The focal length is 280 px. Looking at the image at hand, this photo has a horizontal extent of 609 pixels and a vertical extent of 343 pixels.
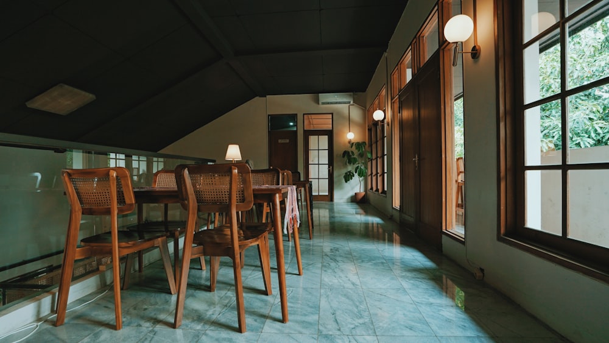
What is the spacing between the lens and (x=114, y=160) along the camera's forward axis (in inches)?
105

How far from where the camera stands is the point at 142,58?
4.71m

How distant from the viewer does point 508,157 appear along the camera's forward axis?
175 centimetres

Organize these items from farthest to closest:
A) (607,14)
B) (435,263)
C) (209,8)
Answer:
(209,8)
(435,263)
(607,14)

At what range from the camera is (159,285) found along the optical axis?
2037mm

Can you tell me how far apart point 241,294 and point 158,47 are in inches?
184

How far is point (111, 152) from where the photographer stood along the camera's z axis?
2600 millimetres

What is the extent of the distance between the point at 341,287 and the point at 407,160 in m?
2.47

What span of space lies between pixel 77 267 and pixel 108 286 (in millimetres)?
254

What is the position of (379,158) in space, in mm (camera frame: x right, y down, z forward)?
(1753, -301, 6480)

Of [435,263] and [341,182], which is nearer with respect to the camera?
[435,263]

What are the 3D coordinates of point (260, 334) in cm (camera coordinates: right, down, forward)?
(-22, 81, 138)

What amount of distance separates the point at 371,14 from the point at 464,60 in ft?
7.92

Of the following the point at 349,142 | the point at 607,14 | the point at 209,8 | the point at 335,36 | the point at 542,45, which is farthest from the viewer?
the point at 349,142

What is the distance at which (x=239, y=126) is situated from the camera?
829cm

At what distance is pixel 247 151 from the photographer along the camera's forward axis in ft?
27.1

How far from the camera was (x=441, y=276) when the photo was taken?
2.13 m

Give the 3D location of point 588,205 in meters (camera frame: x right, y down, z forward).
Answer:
(1.35, 0.16, 1.31)

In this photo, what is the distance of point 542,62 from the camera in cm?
157

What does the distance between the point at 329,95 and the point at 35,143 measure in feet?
22.6

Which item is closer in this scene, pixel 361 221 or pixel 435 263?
pixel 435 263

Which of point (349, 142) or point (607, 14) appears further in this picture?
point (349, 142)

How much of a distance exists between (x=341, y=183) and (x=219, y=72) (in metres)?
4.36
